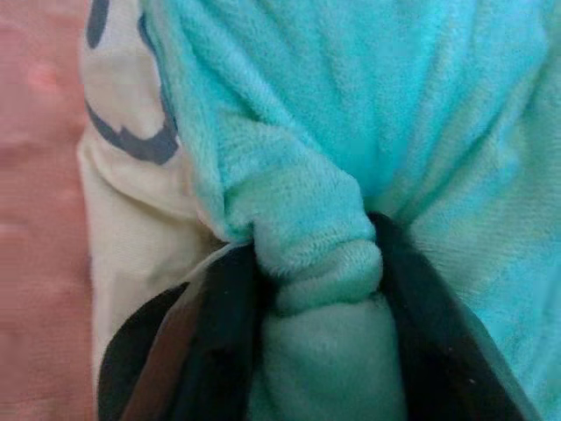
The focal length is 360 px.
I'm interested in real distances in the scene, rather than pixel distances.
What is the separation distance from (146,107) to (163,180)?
23 mm

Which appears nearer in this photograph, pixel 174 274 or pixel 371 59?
pixel 371 59

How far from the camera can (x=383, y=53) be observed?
78 millimetres

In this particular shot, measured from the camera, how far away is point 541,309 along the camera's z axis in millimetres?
82

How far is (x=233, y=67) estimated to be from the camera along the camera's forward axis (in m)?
0.074

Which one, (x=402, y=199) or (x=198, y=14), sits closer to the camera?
(x=198, y=14)

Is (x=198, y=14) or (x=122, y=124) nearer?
(x=198, y=14)

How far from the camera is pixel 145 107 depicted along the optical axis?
0.298ft

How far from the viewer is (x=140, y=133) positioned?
0.100 metres

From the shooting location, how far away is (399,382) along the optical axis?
0.065 metres

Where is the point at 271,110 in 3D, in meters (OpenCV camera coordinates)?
(-0.003, -0.022, 0.076)

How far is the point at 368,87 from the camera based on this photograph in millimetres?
80

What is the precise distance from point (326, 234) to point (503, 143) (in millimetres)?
48

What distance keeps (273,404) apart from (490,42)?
0.299 feet

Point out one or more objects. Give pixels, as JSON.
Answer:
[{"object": "cream cloth", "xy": [141, 236]}]

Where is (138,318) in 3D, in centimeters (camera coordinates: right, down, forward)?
(-3.5, 2.6, 8.5)

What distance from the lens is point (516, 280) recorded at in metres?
0.080

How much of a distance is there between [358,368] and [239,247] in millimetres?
35
